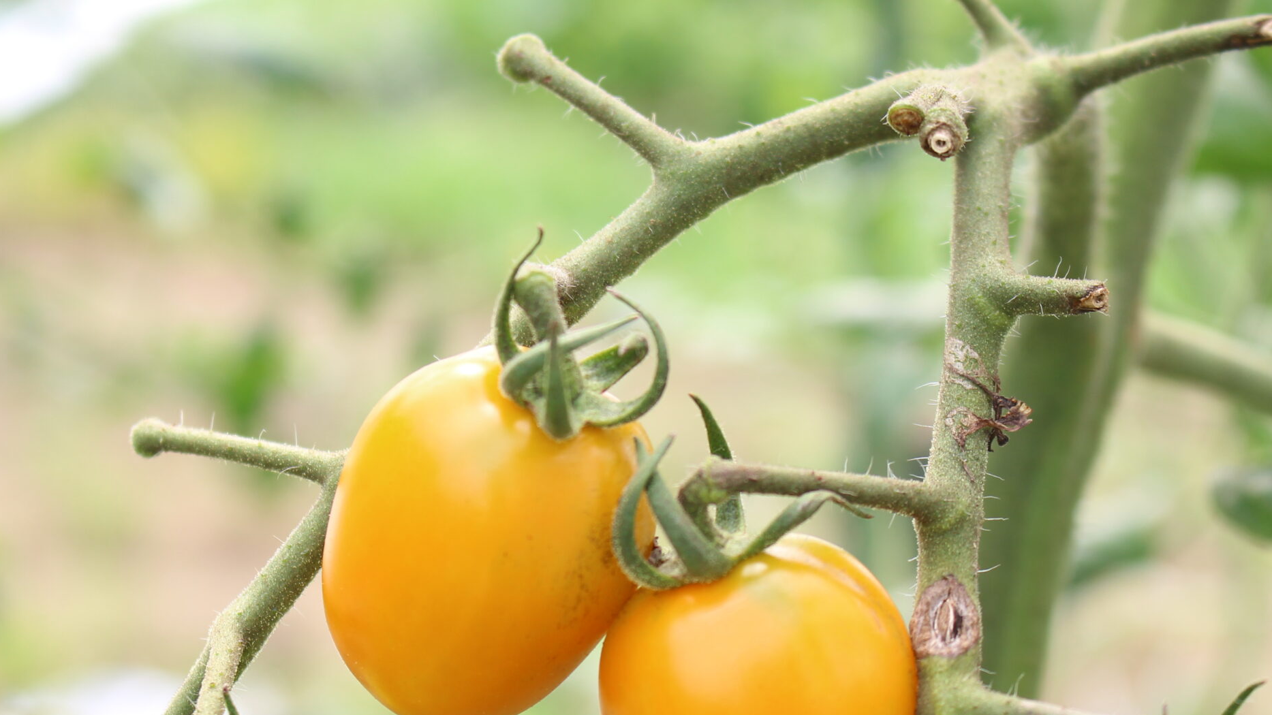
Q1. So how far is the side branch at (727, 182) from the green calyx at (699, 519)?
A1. approximately 1.6 inches

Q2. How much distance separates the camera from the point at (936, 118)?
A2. approximately 9.7 inches

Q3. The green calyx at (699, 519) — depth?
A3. approximately 9.7 inches

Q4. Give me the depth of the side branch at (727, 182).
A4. approximately 10.2 inches

